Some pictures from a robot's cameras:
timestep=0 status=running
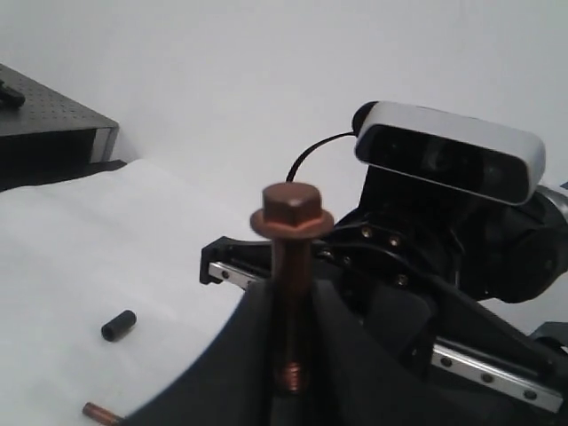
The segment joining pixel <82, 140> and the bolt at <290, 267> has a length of 78 cm.
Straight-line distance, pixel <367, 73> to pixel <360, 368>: 70 cm.
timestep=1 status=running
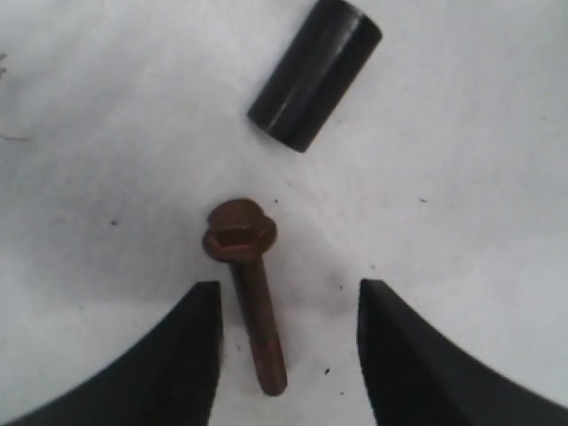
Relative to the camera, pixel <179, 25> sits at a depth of 10 cm.
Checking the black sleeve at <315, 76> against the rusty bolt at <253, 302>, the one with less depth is the black sleeve.
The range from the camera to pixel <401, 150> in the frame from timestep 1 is 13 cm.
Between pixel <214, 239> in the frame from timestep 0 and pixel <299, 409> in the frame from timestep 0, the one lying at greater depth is pixel <214, 239> in the frame from timestep 0.
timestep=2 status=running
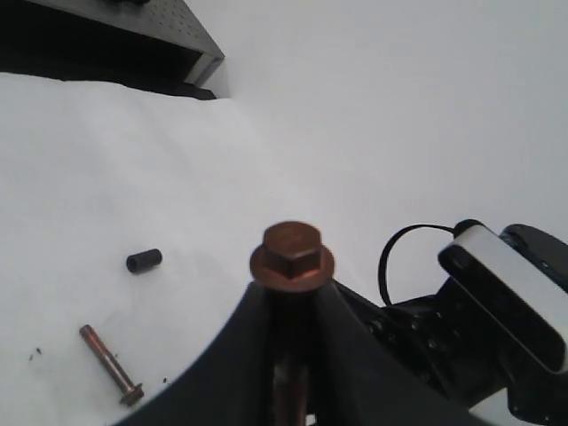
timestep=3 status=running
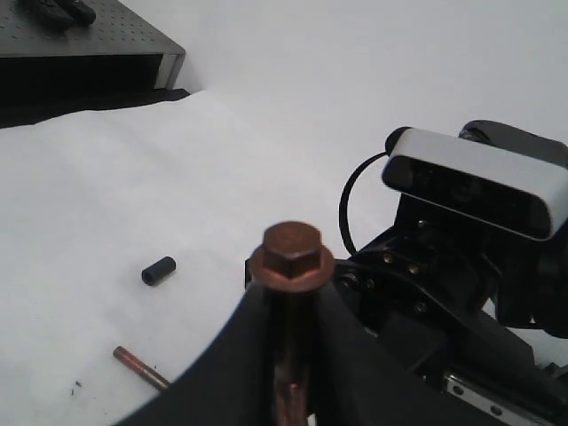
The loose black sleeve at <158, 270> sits 44 cm from the camera.
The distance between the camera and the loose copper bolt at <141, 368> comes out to 36 cm.
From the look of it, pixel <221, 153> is 72 cm from the camera.
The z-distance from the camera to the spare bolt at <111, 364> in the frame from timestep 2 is 35 cm.
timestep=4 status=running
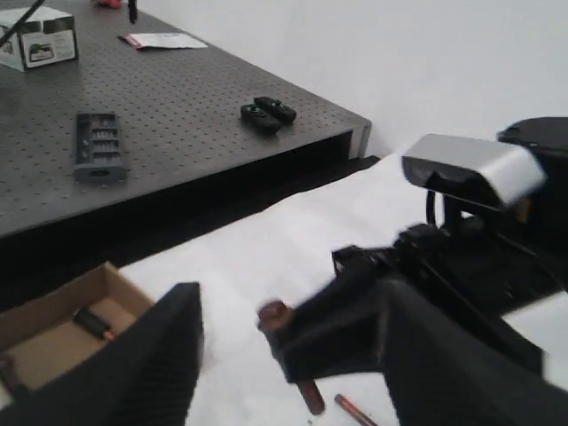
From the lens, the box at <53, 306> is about 45 cm away.
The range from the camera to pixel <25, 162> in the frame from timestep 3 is 48 cm.
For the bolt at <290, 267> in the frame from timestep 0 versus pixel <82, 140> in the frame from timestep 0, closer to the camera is the bolt at <290, 267> in the frame from timestep 0.
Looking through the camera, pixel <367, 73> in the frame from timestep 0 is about 73 cm away.
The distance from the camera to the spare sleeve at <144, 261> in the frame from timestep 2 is 43 cm.
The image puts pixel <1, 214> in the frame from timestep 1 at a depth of 11 cm.
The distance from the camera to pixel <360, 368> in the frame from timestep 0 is 8 cm.
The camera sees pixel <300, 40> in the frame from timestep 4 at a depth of 101 cm.
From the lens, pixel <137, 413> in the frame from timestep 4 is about 7 cm away.
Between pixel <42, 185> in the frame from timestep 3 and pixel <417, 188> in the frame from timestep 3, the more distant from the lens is pixel <42, 185> in the frame from timestep 3.
